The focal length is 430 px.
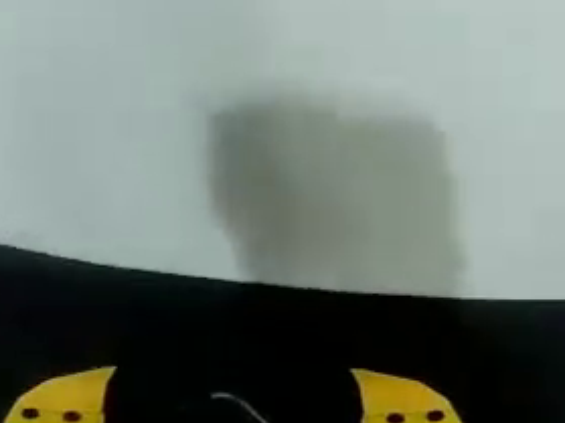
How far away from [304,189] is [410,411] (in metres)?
0.087

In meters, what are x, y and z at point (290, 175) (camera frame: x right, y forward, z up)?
(0.003, 0.148, 0.013)

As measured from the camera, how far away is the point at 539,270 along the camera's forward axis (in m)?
0.161

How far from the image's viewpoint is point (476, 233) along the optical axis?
15.4cm

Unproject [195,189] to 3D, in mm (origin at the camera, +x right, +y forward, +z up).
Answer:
(-32, 154, 8)

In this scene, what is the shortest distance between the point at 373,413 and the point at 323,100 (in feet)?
0.306

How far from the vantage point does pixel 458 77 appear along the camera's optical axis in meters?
0.124

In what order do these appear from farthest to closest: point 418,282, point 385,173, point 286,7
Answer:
point 418,282
point 385,173
point 286,7

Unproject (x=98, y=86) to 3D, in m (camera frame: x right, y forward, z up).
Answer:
(-0.064, 0.135, 0.043)

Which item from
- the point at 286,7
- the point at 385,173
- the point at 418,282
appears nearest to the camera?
the point at 286,7

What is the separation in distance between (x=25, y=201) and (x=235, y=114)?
0.346 feet

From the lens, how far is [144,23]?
0.403 ft

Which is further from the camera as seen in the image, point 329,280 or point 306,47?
point 329,280

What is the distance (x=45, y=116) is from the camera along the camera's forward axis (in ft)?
0.469

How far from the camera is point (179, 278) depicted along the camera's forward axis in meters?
0.174

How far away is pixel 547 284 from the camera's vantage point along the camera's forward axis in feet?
0.542

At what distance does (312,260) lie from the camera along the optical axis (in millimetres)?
165

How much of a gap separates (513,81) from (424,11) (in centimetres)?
3.9

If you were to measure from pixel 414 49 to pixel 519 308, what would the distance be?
0.125 meters

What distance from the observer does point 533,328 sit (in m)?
0.163

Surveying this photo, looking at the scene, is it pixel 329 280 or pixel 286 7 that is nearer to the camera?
pixel 286 7

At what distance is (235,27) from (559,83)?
0.367 feet
